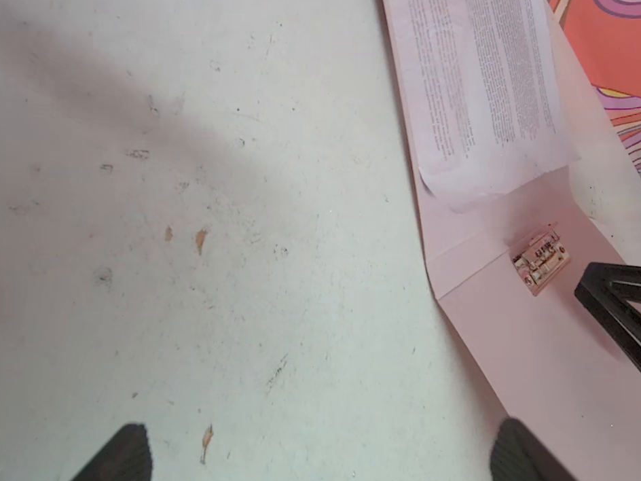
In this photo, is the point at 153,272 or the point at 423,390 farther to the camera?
the point at 423,390

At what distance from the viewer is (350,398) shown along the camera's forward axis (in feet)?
0.70

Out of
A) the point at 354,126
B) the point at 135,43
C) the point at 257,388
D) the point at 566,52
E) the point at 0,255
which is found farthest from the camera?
the point at 566,52

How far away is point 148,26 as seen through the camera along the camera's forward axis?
15.3 cm

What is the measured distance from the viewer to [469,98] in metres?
0.34

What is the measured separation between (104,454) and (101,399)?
58 millimetres

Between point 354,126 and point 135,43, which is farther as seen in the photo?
point 354,126

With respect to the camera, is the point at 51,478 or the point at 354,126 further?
the point at 354,126

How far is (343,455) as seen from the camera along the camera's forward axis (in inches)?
8.17

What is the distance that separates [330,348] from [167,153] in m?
0.10

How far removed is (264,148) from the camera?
0.615 ft

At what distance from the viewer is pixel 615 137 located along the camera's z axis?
68.5 centimetres

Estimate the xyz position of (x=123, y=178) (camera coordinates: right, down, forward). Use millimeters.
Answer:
(-64, -19, 145)

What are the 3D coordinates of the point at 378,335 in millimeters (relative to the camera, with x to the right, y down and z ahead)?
(29, 42, 232)

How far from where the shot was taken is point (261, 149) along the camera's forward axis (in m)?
0.19

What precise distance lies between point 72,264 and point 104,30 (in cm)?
7.1

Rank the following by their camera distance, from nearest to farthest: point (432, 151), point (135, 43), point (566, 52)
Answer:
point (135, 43) < point (432, 151) < point (566, 52)

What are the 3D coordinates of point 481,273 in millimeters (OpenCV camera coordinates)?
(108, 19, 314)

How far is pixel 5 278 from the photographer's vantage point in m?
0.12

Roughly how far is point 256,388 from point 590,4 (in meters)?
0.62

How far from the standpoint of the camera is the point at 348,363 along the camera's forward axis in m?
0.21

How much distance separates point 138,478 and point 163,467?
2.37 inches
